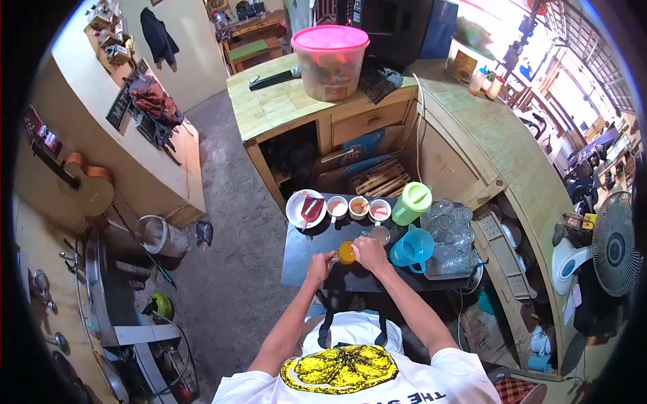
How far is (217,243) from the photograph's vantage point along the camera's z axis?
1499 millimetres

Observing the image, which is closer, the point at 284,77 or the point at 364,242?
the point at 364,242

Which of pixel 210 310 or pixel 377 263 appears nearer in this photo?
pixel 377 263

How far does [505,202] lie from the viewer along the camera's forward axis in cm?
77.6

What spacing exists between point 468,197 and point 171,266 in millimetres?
2132

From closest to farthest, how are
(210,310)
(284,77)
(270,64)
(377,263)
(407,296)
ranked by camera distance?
(407,296) → (377,263) → (284,77) → (270,64) → (210,310)

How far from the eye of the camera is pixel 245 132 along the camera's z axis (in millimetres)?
655

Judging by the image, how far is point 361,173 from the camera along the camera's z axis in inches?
40.84

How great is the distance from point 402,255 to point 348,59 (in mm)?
687

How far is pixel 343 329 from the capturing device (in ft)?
1.49

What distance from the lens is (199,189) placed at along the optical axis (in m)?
1.58

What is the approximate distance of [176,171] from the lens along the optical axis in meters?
1.30

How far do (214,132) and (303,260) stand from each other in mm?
1944

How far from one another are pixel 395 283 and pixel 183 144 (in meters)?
2.01

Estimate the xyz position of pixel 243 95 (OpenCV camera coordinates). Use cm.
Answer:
(-38.2, -46.5, 75.2)

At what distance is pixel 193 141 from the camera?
178.6 centimetres

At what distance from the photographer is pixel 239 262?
57.41 inches

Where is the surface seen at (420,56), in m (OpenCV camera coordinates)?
(0.484, -0.804, 0.847)

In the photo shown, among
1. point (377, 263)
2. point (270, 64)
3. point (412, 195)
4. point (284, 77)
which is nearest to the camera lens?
point (377, 263)

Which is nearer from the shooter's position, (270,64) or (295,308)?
(295,308)

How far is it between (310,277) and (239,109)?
680 mm

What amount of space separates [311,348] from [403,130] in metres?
1.07

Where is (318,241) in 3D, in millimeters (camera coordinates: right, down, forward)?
(-54, 153, 816)
